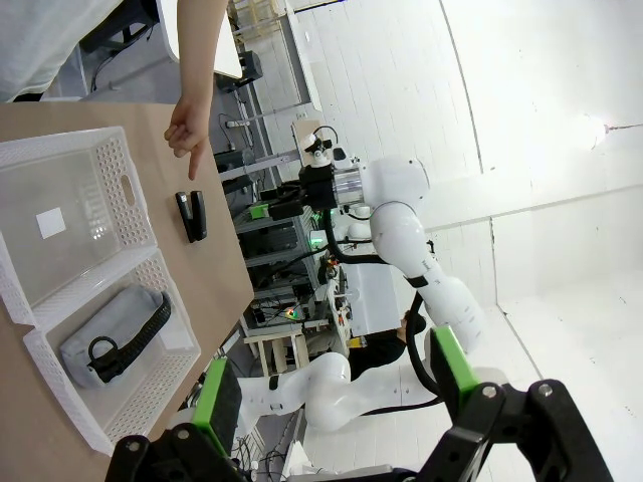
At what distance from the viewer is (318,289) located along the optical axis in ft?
9.080

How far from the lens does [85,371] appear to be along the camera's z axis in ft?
1.290

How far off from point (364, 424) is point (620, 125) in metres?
4.521

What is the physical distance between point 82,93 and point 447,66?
352.3 centimetres

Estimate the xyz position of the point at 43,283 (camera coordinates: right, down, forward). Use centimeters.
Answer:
(-37.7, 5.0, 38.8)

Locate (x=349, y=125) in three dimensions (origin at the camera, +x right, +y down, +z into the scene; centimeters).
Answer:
(28.8, -136.5, 393.8)

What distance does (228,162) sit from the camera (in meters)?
2.567

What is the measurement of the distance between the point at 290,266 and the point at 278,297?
0.284m

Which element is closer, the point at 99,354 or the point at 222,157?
the point at 99,354

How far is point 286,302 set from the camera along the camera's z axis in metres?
2.991

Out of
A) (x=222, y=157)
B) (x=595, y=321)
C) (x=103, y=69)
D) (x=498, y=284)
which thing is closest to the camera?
(x=103, y=69)

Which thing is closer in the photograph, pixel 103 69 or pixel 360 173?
pixel 360 173

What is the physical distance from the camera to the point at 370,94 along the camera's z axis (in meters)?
3.778

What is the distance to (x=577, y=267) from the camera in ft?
12.876

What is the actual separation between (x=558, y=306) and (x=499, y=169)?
1804mm

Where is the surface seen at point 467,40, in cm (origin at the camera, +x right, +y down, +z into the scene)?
(158.9, -227.2, 336.1)

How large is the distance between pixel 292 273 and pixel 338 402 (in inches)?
84.86

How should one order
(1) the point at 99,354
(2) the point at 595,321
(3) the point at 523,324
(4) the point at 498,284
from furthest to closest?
1. (4) the point at 498,284
2. (3) the point at 523,324
3. (2) the point at 595,321
4. (1) the point at 99,354

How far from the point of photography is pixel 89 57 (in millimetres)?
1455

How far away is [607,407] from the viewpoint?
82.76 inches

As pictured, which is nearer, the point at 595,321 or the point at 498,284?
the point at 595,321

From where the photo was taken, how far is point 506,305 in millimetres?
4208

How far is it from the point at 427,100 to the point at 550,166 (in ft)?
5.414
